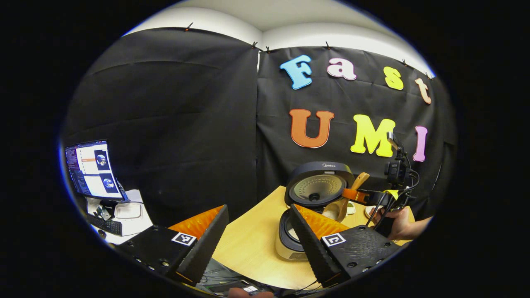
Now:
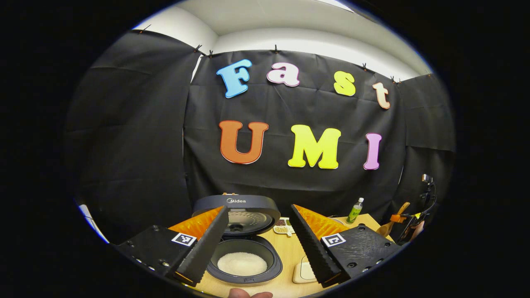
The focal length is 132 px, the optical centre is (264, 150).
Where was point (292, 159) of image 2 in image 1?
[354, 146]
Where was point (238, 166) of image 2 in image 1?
[306, 149]
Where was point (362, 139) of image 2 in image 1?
[412, 131]
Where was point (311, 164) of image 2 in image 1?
[370, 151]
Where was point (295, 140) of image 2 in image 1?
[356, 128]
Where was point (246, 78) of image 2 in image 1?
[308, 71]
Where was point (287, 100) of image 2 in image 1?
[348, 92]
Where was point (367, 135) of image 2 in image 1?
[416, 128]
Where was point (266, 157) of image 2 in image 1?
[331, 143]
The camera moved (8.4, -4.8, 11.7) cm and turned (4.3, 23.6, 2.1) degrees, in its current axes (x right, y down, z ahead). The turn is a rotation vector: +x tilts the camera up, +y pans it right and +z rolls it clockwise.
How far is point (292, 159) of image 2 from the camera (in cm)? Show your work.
Match in image 1: (354, 146)
Lens distortion: too large to triangulate
Estimated depth ~ 77.9 cm
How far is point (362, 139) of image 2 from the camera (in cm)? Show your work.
Match in image 1: (412, 131)
Lens distortion: too large to triangulate
Estimated depth ~ 70.1 cm
